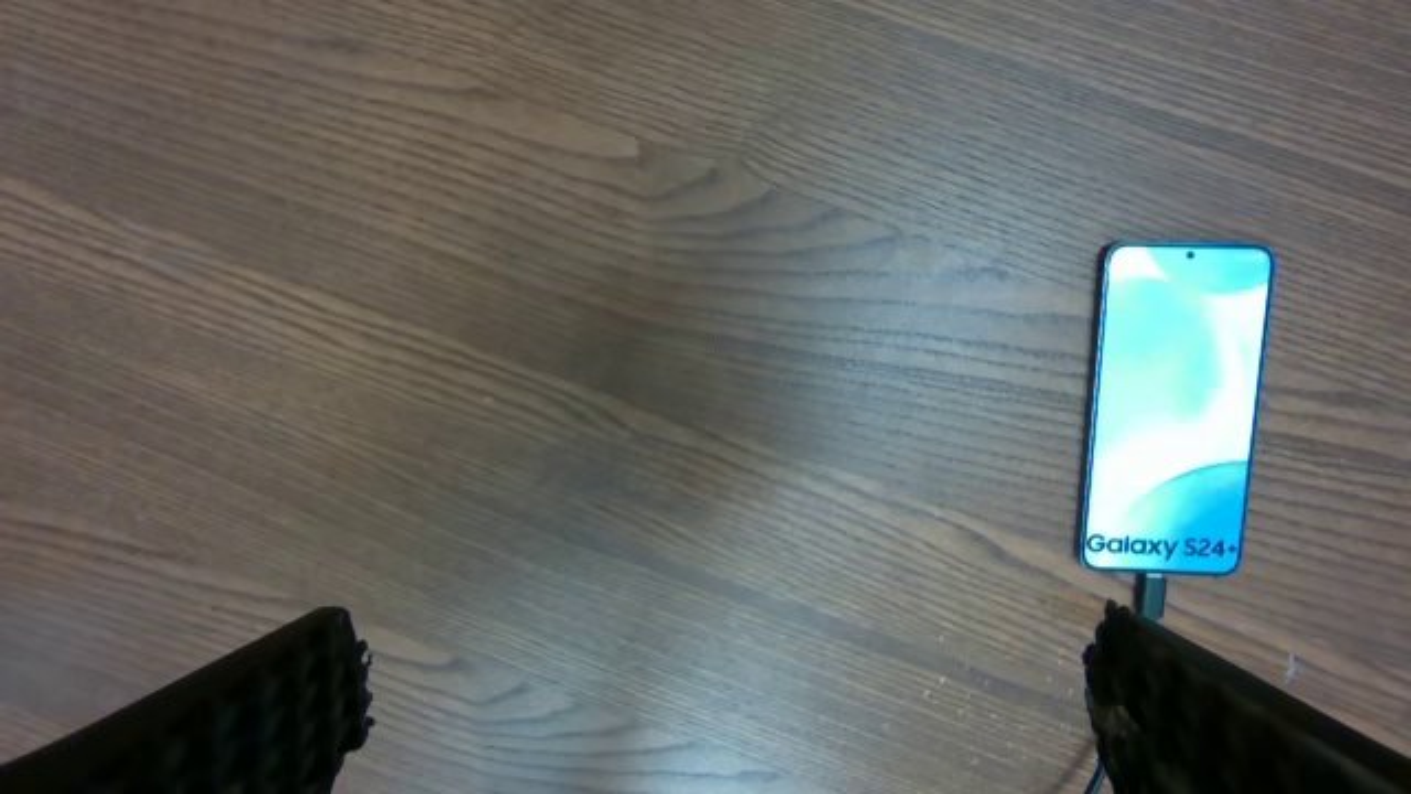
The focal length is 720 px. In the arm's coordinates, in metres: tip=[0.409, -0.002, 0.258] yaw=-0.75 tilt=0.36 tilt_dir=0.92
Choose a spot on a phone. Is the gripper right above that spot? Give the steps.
Phone: pixel (1182, 307)
Going straight down, the gripper lands at: (724, 416)
Offset right in the image ≈ 0.213 m
Offset up in the image ≈ 0.056 m
Image right, in the arm's axes = (cos(yaw), sin(yaw)) = (cos(-0.75), sin(-0.75)) = (0.732, -0.682)
Image up, in the arm's axes = (-sin(yaw), cos(yaw)) = (0.682, 0.732)
Move = offset right · image right + offset up · image up = 0.213 · (0.732, -0.682) + 0.056 · (0.682, 0.732) = (0.194, -0.104) m
New position = tip + move = (0.409, -0.002) + (0.194, -0.104) = (0.603, -0.106) m
Distance to move = √(0.194² + (-0.104)²) = 0.220 m
Lined up (within 0.02 m)? 0.220 ≥ 0.02, so no
